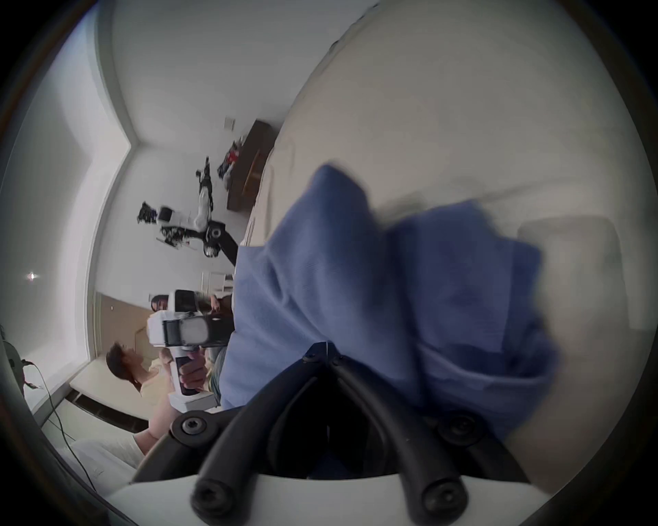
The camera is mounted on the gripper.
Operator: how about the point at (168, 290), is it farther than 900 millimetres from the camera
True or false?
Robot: True.
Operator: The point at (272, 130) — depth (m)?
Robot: Close to 1.490 metres.
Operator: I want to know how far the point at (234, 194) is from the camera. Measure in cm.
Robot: 164.4 centimetres from the camera.
